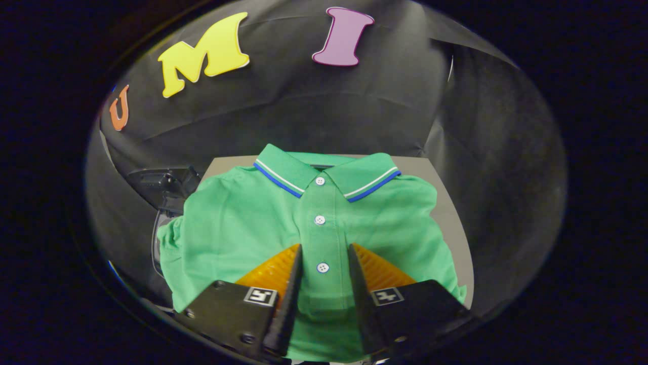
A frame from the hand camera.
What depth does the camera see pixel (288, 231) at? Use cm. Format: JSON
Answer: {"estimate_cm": 13.4}
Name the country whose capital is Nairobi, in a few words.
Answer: Kenya
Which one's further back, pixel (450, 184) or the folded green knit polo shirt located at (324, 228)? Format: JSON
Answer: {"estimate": "pixel (450, 184)"}
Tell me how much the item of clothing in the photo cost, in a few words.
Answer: Can't tell from the photo.
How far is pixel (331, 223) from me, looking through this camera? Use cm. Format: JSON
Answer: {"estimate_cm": 13.3}
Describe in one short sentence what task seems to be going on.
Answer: A two-fingered gripper seems to be handling or folding a piece of clothing laid on a flat surface.
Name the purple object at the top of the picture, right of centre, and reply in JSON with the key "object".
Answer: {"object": "letter I"}
